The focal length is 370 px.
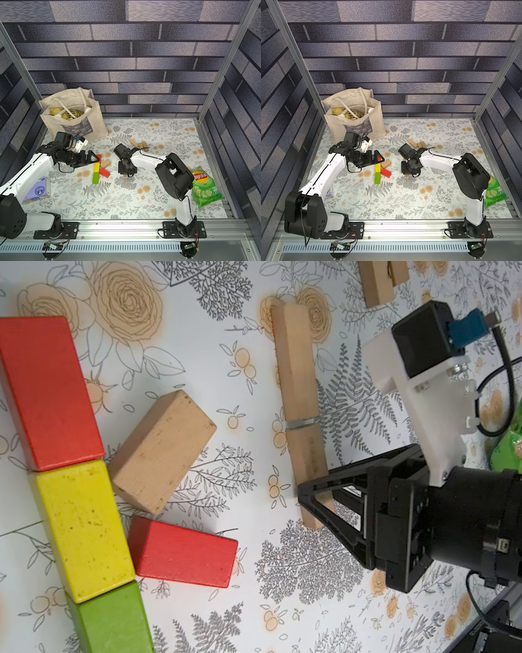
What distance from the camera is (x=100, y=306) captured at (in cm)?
21.1

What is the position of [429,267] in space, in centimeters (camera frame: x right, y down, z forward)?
(18.0, -18.6, 41.2)

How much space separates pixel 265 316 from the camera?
278 mm

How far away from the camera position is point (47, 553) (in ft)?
0.623

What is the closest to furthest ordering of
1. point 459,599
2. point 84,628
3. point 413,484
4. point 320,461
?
point 84,628 < point 413,484 < point 320,461 < point 459,599

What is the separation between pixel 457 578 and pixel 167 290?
0.455 meters

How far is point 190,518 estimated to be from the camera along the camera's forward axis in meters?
0.238

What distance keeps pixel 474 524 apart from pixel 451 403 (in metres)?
0.070

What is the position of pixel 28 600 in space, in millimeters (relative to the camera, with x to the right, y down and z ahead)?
(-117, 68, 184)

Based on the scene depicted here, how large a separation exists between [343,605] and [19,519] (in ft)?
0.853

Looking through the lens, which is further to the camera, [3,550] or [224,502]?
[224,502]

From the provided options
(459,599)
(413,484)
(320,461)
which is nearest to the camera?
(413,484)

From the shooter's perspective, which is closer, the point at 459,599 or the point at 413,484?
the point at 413,484

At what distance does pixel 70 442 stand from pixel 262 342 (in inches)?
6.01

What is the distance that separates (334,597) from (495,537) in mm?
158

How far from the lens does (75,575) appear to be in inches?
6.72

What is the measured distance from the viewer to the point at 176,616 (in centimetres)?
23.0

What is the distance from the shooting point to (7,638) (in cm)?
17.8

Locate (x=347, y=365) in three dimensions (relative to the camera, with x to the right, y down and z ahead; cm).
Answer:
(7.6, -7.3, 33.2)

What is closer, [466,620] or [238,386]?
[238,386]

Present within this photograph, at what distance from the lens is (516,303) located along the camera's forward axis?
558 millimetres

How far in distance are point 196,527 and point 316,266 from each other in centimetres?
21.3

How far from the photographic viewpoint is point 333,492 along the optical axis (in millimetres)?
285
